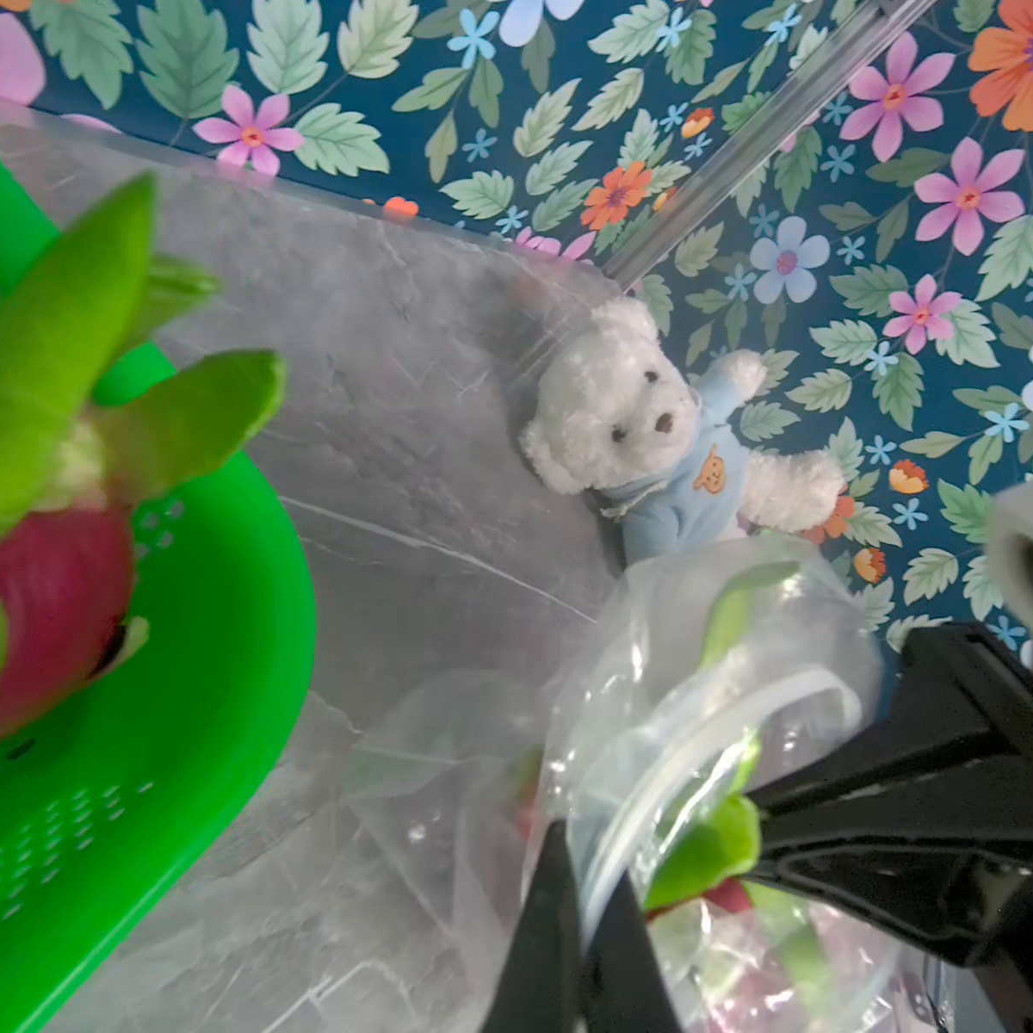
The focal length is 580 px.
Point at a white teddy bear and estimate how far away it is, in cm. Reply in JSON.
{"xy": [631, 436], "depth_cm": 42.1}
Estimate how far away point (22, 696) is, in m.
0.130
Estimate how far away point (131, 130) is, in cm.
33.4
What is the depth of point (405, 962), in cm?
24.3
